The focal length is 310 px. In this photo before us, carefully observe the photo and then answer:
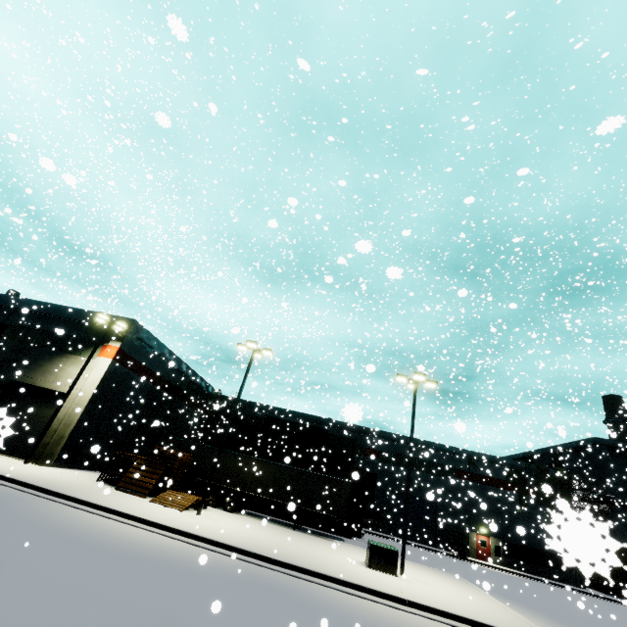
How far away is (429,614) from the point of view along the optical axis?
10.8m

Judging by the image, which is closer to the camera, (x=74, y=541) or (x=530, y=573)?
(x=74, y=541)

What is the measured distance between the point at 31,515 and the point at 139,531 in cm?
350

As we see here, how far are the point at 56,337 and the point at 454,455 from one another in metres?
43.1

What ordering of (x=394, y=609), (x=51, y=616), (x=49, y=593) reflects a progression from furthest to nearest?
1. (x=394, y=609)
2. (x=49, y=593)
3. (x=51, y=616)

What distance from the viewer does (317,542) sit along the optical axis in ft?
60.1

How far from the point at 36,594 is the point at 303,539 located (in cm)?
1500

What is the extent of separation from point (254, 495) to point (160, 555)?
13.0m

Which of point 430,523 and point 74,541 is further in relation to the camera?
point 430,523

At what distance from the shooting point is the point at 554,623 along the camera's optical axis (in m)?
14.8

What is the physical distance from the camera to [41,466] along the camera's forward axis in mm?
19188

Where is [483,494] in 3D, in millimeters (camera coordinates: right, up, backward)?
(19807, -21063, -36531)

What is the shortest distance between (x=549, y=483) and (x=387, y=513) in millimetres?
19172

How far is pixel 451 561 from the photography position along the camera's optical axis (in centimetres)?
2820

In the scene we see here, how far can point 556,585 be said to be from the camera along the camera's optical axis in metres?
30.4

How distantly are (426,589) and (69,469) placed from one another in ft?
74.0

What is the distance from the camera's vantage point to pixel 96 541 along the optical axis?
9.68m

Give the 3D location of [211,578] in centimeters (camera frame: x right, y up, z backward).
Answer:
(-296, -767, -907)

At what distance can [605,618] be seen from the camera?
19828mm

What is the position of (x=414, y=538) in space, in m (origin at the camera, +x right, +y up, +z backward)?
(11.36, -25.19, -35.12)

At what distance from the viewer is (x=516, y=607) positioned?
16062 mm

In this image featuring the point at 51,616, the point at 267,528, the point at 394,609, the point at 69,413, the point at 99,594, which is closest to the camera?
the point at 51,616

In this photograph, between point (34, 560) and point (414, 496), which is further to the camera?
point (414, 496)
